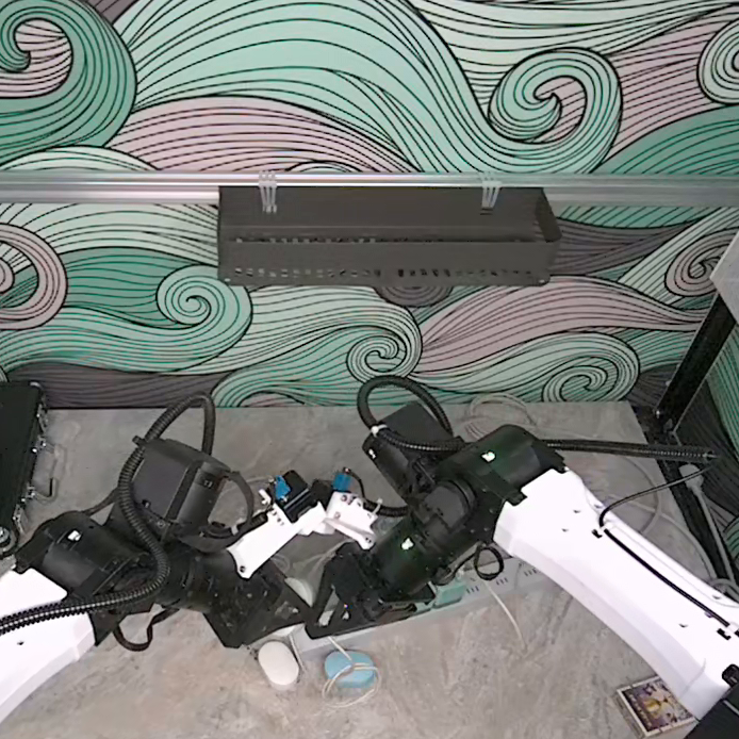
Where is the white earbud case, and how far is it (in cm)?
(278, 663), 93.4 cm
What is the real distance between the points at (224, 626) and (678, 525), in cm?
75.6
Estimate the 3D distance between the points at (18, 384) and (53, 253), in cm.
23.6
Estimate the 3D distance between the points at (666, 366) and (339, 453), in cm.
53.0
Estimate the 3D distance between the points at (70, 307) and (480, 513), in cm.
76.0
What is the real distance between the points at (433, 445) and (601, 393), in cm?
74.5
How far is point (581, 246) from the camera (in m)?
1.048
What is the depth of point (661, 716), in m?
0.897
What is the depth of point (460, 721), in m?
0.912
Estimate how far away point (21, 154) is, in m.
0.962
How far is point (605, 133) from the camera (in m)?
0.936
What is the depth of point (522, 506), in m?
0.546
